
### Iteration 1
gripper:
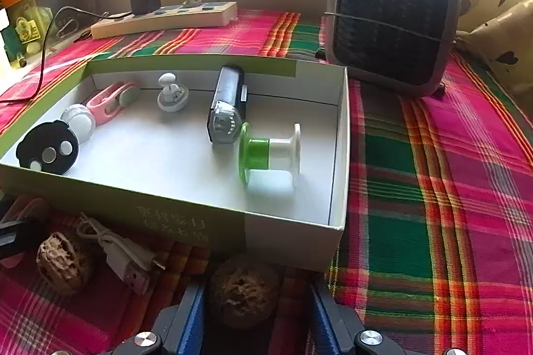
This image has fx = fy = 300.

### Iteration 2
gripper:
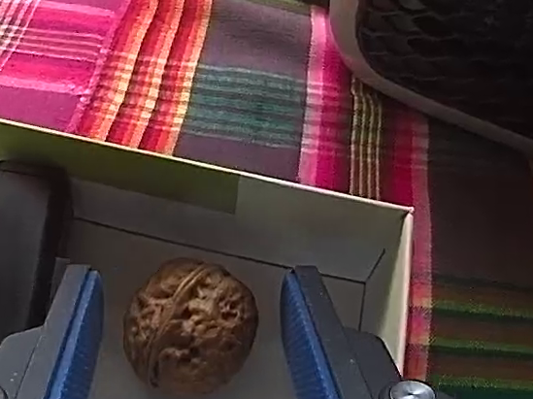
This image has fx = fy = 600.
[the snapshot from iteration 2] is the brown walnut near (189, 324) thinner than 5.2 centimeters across yes
